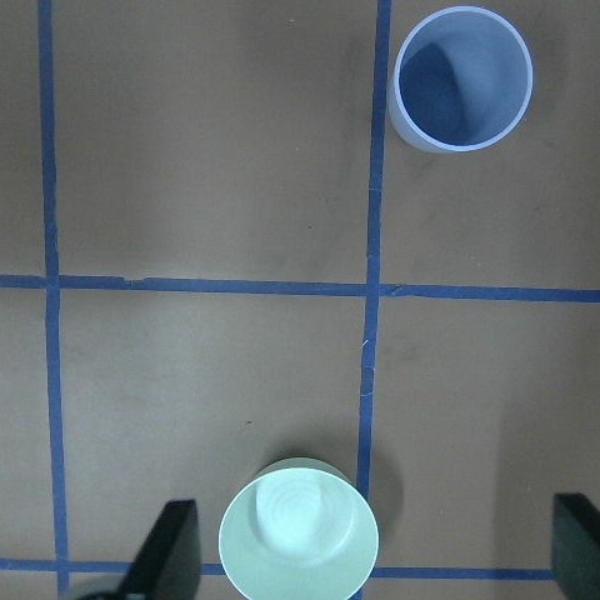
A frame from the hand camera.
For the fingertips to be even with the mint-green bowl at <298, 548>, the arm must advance 30 centimetres.
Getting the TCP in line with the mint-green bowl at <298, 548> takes 4 centimetres to the left and 18 centimetres down.
